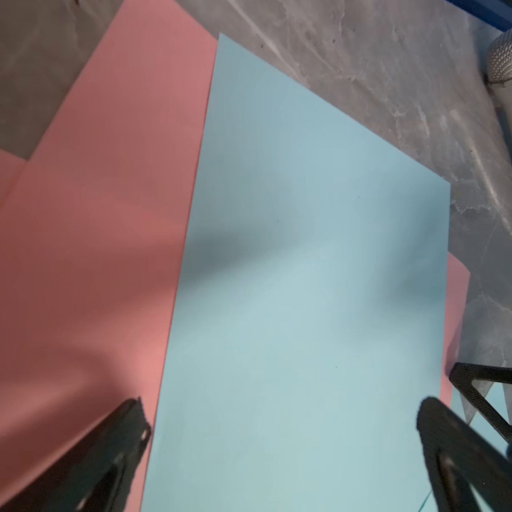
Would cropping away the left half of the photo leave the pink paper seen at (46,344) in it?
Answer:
No
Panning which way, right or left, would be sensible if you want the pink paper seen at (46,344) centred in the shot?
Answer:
Left
